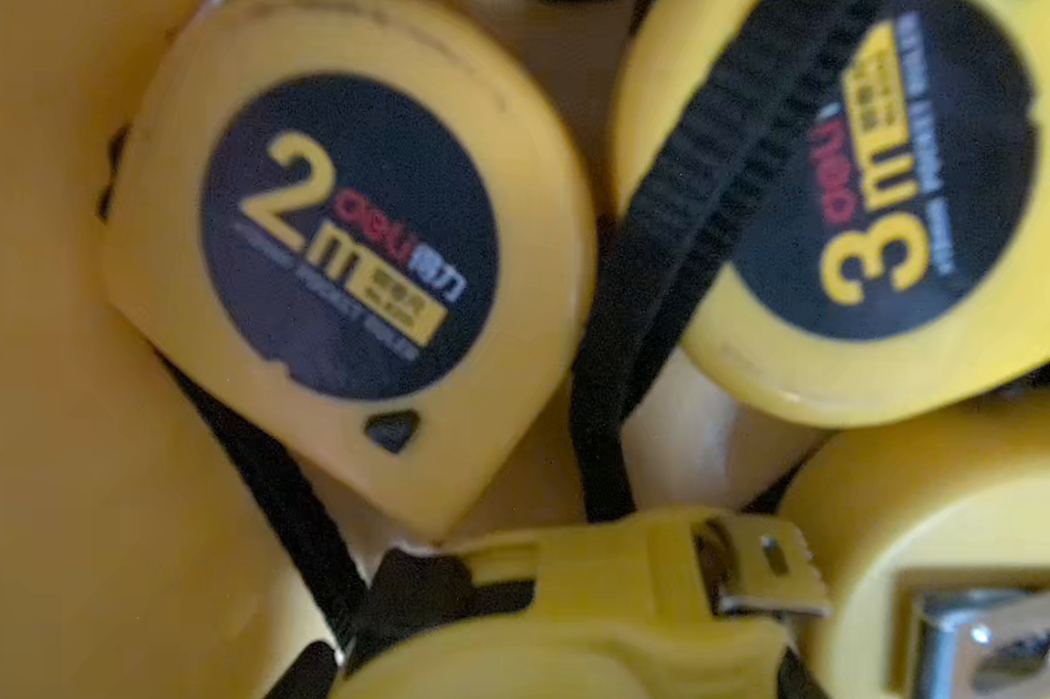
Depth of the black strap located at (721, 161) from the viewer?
0.065 metres
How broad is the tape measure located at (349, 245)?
0.057 metres
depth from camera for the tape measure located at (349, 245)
0.073 metres
